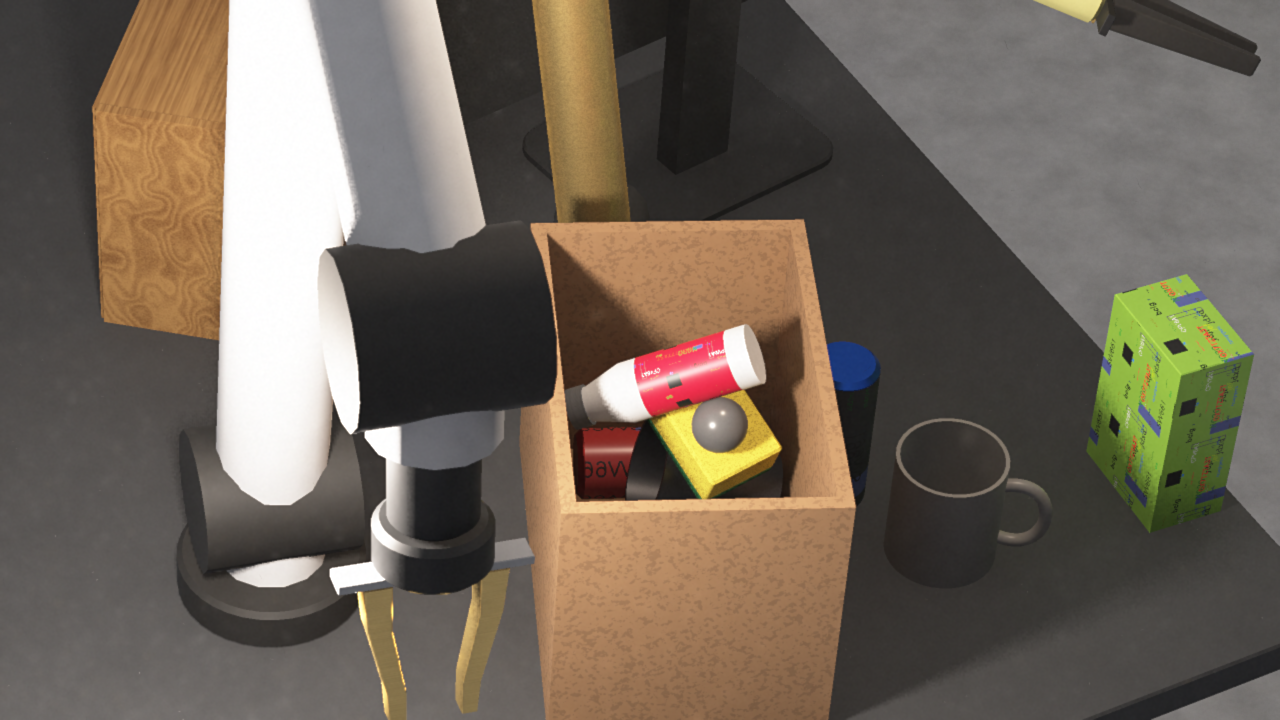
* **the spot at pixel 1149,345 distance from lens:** 3.0m
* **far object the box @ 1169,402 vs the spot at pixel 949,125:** the spot at pixel 949,125
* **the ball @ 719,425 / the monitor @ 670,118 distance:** 0.5m
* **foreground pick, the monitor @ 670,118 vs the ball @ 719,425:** the ball
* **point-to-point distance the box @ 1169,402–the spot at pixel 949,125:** 1.5m
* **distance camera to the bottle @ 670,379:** 2.9m
